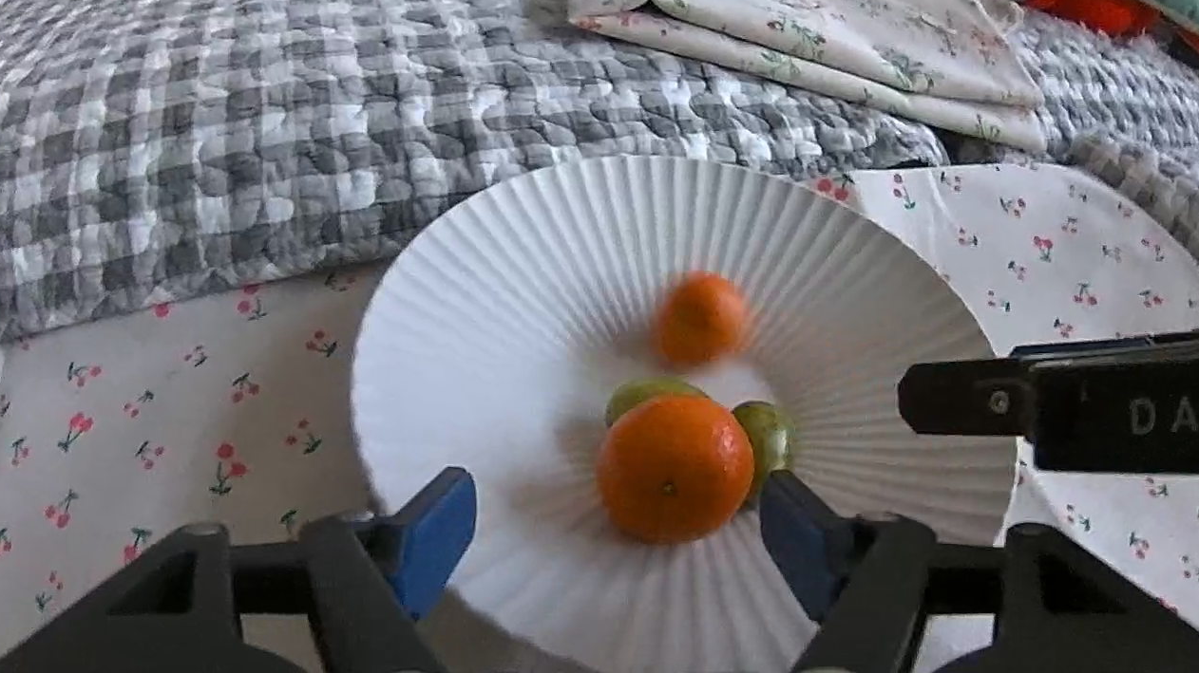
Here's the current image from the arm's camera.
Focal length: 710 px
Where should a robot be, right or left of the cherry-print cloth at (23, 468), to push it away from the side edge of the picture it's nearest?
=> left
Hit the cherry-print cloth at (23, 468) sideways toward the farthest side edge of the frame. Which way is that, right or left?
=> right
